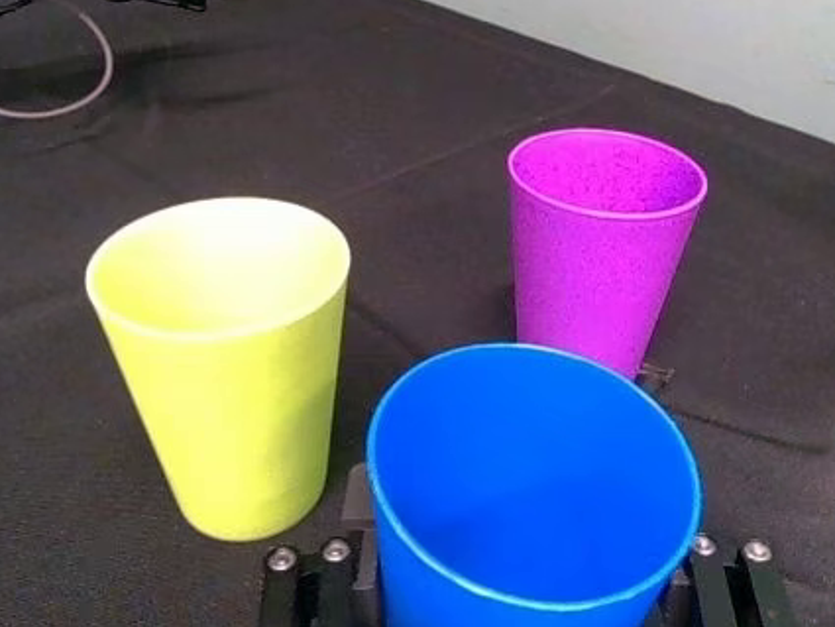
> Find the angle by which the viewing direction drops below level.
37 deg
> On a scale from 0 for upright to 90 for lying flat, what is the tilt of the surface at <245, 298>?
7 deg
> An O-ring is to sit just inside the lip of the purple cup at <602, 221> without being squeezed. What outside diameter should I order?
60 millimetres
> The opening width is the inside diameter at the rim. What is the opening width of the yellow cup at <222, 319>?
59 millimetres
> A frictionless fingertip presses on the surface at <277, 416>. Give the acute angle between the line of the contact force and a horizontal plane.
8 deg
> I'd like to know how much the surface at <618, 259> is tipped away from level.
84 deg
